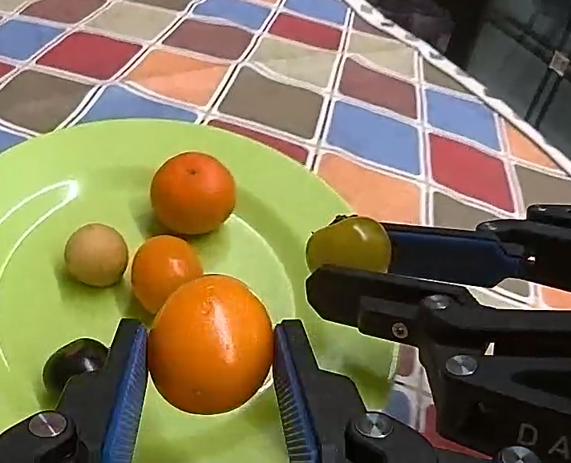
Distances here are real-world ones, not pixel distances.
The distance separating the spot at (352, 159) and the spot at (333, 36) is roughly 7.7 inches.
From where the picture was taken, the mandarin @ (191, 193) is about 8.6 inches away.
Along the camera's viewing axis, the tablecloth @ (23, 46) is 13.4 inches out.
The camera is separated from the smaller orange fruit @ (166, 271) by 7.4 inches.
